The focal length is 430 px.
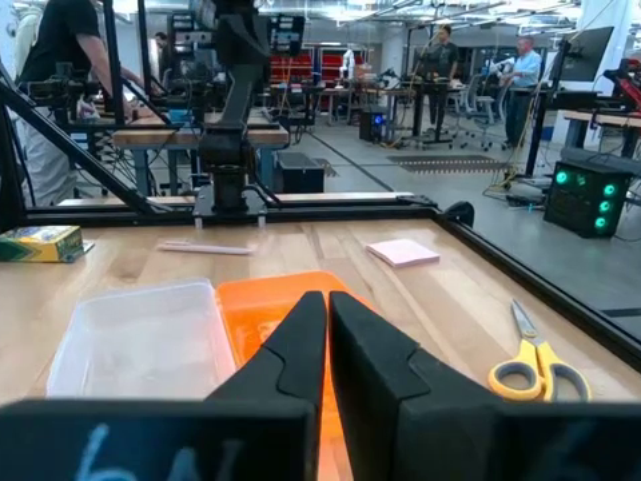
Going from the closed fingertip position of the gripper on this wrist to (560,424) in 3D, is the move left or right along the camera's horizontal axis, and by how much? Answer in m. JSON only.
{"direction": "right", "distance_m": 0.017}

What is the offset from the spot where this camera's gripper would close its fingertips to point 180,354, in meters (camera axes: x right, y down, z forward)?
(-0.131, 0.087, 0.280)

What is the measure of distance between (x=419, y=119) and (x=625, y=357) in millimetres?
5523

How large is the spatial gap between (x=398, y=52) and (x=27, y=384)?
5814 millimetres

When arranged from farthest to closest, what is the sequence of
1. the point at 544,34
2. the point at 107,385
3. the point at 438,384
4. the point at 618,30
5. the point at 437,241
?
1. the point at 544,34
2. the point at 618,30
3. the point at 437,241
4. the point at 107,385
5. the point at 438,384

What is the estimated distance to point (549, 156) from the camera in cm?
485.7

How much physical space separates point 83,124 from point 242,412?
241.2cm

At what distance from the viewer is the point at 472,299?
1.713 ft

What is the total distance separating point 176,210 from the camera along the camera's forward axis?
2.434 ft

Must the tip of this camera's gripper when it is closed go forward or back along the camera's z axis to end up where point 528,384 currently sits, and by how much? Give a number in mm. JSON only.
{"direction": "forward", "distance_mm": 273}

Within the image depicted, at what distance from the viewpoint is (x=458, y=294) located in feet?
1.757

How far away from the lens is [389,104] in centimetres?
556.7

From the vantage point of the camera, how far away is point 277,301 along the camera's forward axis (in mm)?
496

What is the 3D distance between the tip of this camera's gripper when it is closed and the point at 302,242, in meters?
0.575

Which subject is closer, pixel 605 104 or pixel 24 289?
pixel 24 289

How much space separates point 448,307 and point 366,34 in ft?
18.178

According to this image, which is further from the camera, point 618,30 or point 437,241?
point 618,30

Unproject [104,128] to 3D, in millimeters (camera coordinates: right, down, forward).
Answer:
(-1070, -553, 2059)

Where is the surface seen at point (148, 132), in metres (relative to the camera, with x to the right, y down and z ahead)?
(-0.823, -0.514, 2.009)

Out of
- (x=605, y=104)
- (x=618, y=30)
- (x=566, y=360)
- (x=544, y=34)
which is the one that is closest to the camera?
(x=566, y=360)

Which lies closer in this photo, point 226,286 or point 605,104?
point 226,286

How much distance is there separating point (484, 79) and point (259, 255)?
18.133 ft

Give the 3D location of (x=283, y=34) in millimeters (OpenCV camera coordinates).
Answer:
(-53, -291, 606)

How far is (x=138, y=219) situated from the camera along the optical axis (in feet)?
2.389

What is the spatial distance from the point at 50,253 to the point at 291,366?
0.627m

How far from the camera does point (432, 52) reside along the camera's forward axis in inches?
210.67

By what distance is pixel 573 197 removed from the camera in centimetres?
367.4
